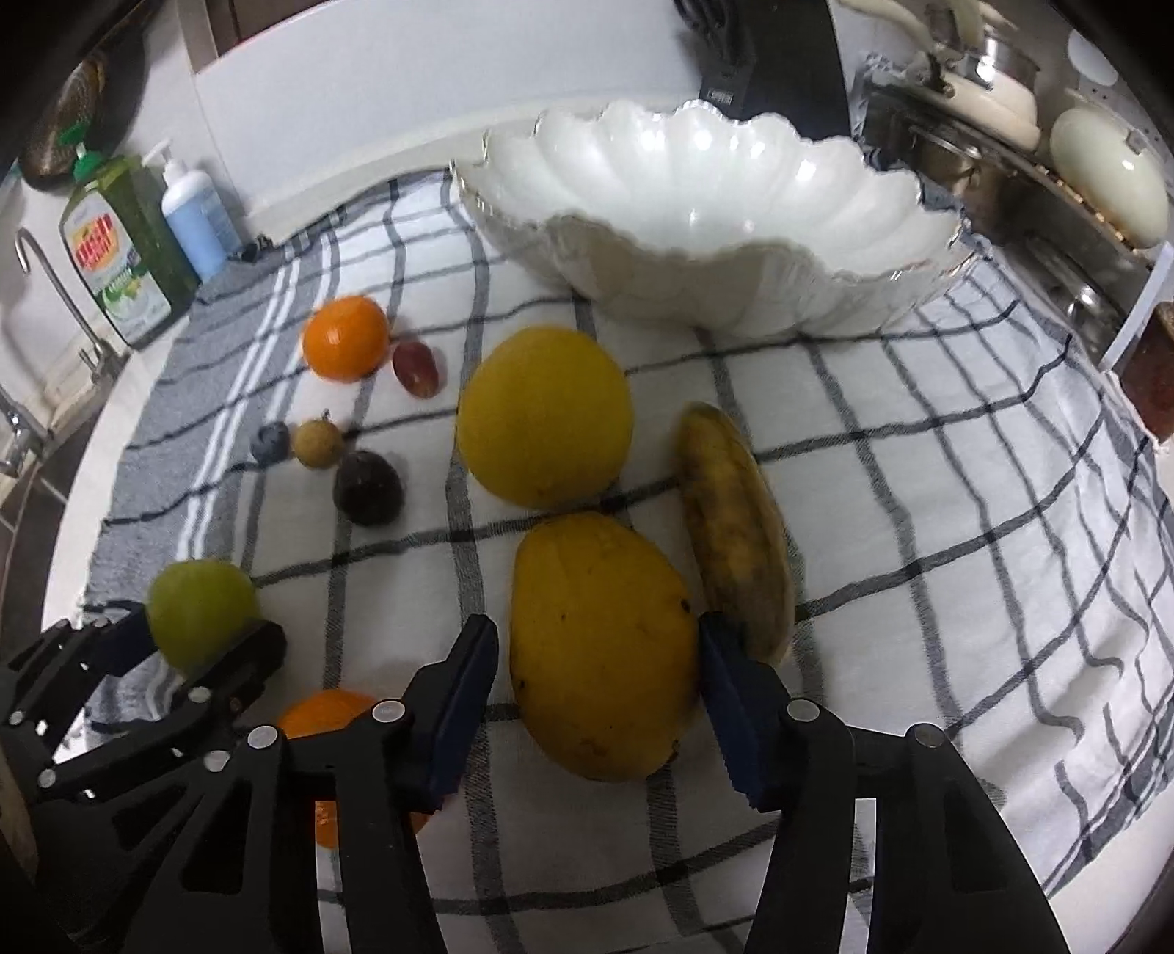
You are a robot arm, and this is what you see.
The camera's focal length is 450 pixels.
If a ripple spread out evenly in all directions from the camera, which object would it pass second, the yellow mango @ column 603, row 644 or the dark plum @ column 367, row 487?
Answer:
the dark plum
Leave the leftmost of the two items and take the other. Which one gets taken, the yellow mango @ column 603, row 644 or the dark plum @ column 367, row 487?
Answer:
the yellow mango
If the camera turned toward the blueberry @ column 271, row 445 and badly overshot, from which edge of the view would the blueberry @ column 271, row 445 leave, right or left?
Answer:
right
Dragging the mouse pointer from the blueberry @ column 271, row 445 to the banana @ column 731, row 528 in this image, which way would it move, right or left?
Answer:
right
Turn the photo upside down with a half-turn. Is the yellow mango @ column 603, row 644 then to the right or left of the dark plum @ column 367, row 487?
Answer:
left
